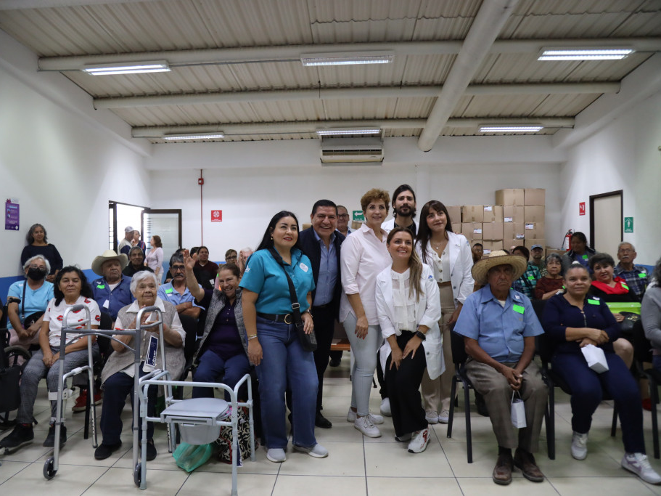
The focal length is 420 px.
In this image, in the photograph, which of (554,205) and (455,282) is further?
(554,205)

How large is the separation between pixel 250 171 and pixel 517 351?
833 cm

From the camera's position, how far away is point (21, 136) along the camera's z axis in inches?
215

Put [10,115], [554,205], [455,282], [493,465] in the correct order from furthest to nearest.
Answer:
[554,205]
[10,115]
[455,282]
[493,465]

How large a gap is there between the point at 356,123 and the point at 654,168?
5.03 metres

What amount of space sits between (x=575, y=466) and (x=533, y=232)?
741 centimetres

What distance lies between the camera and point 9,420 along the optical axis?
313 centimetres

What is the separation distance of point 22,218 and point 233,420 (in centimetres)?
504

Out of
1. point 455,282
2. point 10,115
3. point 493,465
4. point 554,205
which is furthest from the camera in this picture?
point 554,205

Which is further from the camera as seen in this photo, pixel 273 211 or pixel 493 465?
pixel 273 211

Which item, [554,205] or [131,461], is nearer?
[131,461]

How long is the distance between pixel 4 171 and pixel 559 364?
20.7 feet

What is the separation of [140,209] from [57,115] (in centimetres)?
355

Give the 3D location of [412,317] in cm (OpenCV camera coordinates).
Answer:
(55, 47, 285)

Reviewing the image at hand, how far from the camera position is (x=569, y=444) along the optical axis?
2.96 meters

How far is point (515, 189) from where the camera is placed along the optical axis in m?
9.31

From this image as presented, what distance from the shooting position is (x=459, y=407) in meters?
3.61

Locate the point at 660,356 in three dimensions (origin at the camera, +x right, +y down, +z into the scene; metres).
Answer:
(2.23, 0.74, 2.94)

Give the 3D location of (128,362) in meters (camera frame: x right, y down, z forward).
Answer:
(-1.40, 0.79, 2.87)

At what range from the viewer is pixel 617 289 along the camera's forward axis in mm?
3917

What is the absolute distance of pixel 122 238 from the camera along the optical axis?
28.7 ft

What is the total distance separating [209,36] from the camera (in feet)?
17.6

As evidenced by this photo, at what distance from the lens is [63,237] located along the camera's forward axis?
252 inches
